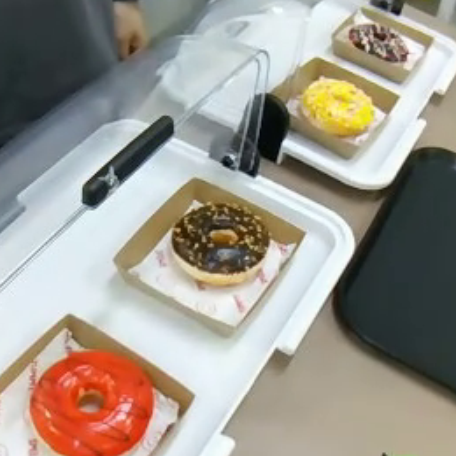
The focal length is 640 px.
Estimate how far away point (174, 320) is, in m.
0.56
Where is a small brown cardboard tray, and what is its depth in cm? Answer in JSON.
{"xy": [390, 71], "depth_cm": 83.2}
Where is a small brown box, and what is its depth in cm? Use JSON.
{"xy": [195, 190], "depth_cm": 63.8}
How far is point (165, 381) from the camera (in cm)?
49.3
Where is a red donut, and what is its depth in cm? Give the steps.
Location: (93, 400)
Opposite edges: (30, 406), (153, 406)
Size in pixels = 153 - 30 = 123 px
Actual size ≈ 9.3 cm
Depth = focal length × actual size / size in pixels = 640 × 9.3 / 123 = 48.4 cm
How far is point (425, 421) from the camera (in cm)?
52.2
